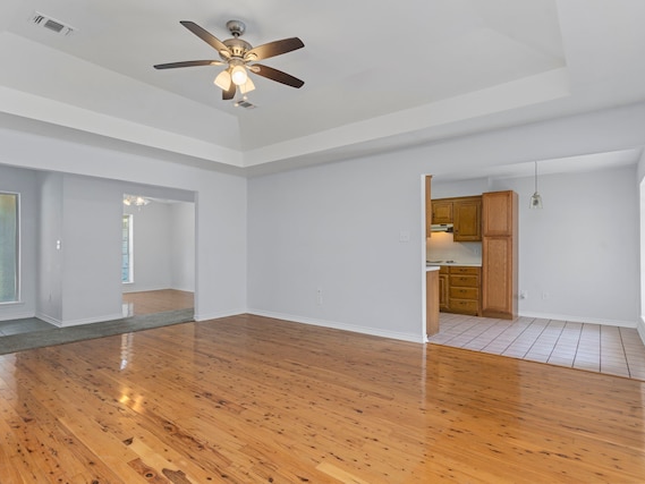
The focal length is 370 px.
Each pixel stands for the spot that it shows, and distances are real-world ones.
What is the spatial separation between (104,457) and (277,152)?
4.33m

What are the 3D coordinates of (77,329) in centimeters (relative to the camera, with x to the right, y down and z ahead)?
(-358, 127, 531)

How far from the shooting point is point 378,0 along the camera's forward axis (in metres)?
2.69

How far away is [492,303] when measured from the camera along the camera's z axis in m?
6.49

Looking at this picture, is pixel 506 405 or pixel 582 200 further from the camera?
pixel 582 200

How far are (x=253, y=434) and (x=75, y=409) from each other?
142 centimetres

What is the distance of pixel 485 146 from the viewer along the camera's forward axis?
429 centimetres

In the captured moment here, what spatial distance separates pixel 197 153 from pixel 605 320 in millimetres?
6806

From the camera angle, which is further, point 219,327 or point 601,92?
point 219,327

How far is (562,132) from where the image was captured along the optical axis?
12.6ft

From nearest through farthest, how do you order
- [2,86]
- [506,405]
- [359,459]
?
[359,459] < [506,405] < [2,86]

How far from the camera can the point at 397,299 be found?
5.01 meters

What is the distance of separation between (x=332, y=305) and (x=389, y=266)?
3.74 ft

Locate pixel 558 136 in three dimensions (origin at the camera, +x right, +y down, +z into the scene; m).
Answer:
(2.37, -1.06, 3.86)

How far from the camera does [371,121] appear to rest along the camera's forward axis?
456cm

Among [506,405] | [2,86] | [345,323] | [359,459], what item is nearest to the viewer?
[359,459]

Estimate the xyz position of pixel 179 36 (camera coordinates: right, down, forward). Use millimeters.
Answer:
(-1222, -1752, 3140)

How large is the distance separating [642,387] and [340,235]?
3.63 meters

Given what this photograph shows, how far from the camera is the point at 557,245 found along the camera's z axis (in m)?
6.52

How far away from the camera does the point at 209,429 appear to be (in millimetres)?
2458

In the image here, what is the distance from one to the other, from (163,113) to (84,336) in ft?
10.3

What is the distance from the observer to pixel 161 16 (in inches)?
113

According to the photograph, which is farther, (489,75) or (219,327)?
(219,327)
